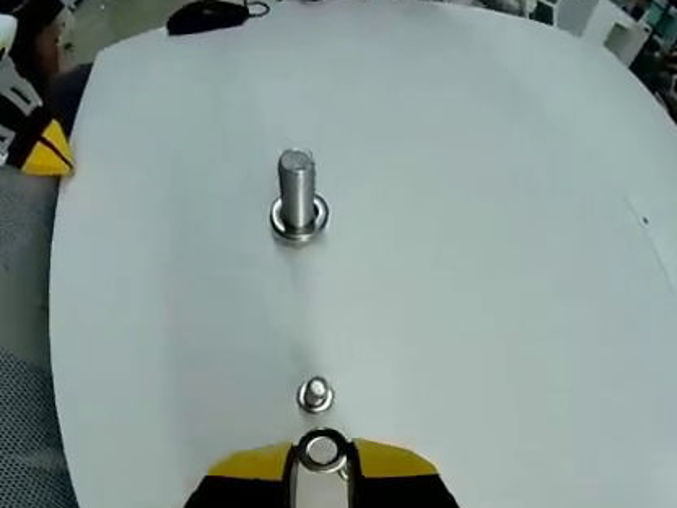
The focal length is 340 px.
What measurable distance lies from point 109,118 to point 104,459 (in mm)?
321

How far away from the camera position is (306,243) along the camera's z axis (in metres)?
0.227

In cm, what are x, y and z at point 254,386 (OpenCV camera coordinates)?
(-4.7, 7.5, 18.1)

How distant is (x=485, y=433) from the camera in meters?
0.179

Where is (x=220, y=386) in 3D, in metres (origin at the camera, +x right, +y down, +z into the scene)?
(-0.067, 0.076, 0.178)

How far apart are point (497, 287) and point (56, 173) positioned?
38.1 centimetres

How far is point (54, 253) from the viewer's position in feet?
0.675

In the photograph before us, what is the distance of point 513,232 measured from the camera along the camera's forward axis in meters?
0.254

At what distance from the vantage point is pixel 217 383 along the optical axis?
0.179m

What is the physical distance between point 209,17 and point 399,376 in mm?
483

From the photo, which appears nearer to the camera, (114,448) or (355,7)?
(114,448)

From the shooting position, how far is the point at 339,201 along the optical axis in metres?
0.247

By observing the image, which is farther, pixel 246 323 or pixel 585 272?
pixel 585 272

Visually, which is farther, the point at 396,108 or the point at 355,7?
the point at 355,7

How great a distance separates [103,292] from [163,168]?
0.113 m

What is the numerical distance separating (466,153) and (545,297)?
14.2 cm

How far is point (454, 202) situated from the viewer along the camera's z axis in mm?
259

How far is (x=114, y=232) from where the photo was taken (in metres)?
0.219

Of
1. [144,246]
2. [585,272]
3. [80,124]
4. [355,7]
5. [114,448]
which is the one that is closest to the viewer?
[114,448]

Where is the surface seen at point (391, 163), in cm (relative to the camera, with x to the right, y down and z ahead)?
(4.3, -7.4, 27.1)

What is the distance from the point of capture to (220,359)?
0.186 m

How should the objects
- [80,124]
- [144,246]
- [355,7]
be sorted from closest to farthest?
[144,246]
[80,124]
[355,7]

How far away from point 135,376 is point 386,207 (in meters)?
0.205
